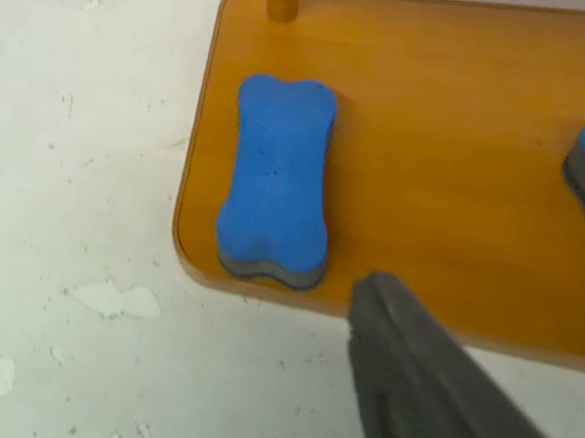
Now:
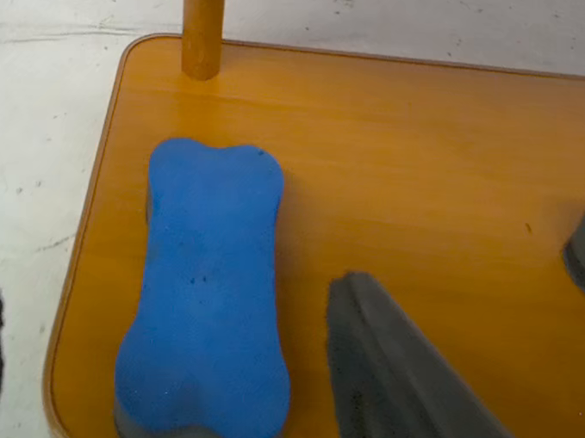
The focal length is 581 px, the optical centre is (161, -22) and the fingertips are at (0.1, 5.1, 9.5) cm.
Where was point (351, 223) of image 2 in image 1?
[391, 134]
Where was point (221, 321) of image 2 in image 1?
[285, 200]
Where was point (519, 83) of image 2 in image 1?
[560, 20]
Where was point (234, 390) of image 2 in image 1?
[291, 242]
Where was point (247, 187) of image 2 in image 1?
[309, 112]
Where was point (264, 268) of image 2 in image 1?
[318, 167]
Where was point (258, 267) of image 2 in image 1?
[313, 166]
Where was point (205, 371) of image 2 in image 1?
[273, 230]
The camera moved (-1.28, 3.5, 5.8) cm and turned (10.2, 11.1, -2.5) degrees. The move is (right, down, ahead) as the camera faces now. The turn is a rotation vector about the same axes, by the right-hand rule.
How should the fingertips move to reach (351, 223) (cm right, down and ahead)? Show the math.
Same point in image 1: (391, 134)
Lens distortion: small
Without the rotation = (391, 134) rotated by (-10.2, -11.1, 2.5) degrees = (270, 247)
Shift in x = 270 - 351 = -81 px
Pixels from centre = 270 - 161 = 109 px
Depth = (focal length × move right - pixels from centre × move ahead) / shift = (581 × (-1.28) - 109 × 5.8) / (-81) = (-743.68 - 632.2) / (-81) = -1375.88 / (-81) = 17.0 cm
Right of the camera ≈ 5.6 cm
Down from the camera ≈ 6.7 cm
From the fingertips = (right, down, depth) - fingertips = (5.6, 6.7, 17.0) - (0.1, 5.1, 9.5) = (5.5, 1.6, 7.5) cm
Is that point where the fingertips would close? no
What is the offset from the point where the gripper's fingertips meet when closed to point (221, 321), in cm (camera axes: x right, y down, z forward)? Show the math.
Same point in image 1: (285, 200)
Lens distortion: small
Without the rotation = (285, 200) rotated by (-10.2, -11.1, 2.5) degrees = (163, 325)
Shift in x = 163 - 221 = -58 px
Pixels from centre = 163 - 161 = 2 px
Depth = (focal length × move right - pixels from centre × move ahead) / shift = (581 × (-1.28) - 2 × 5.8) / (-58) = (-743.68 - 11.6) / (-58) = -755.28 / (-58) = 13.0 cm
Right of the camera ≈ 1.3 cm
Down from the camera ≈ 7.2 cm
From the fingertips = (right, down, depth) - fingertips = (1.3, 7.2, 13.0) - (0.1, 5.1, 9.5) = (1.2, 2.1, 3.5) cm
Is that point where the fingertips would close? no
